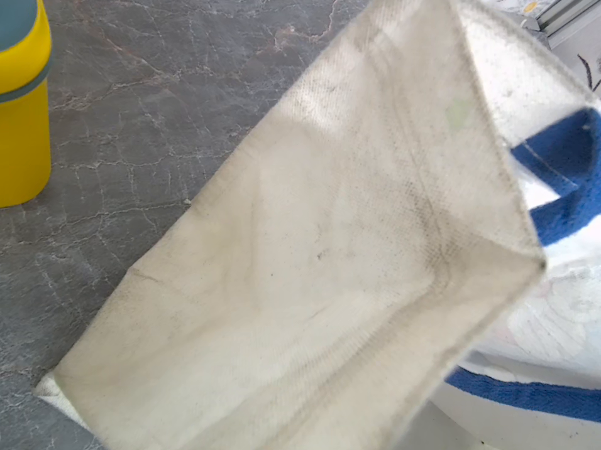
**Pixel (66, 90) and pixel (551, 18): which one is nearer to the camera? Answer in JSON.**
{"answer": "pixel (66, 90)"}

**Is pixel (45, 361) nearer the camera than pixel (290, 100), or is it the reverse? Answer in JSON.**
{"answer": "pixel (290, 100)"}

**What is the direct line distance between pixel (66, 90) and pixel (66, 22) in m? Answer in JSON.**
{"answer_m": 0.042}

